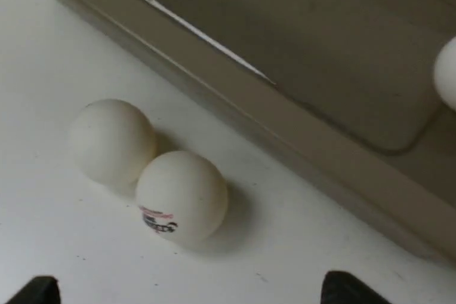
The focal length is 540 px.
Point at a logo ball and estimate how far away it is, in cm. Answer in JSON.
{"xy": [181, 197], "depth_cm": 22.3}
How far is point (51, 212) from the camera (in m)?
0.262
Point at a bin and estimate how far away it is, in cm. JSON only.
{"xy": [285, 141], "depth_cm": 17.3}
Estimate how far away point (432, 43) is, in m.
0.290
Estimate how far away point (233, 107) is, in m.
0.180
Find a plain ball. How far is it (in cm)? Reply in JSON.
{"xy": [111, 141], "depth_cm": 23.7}
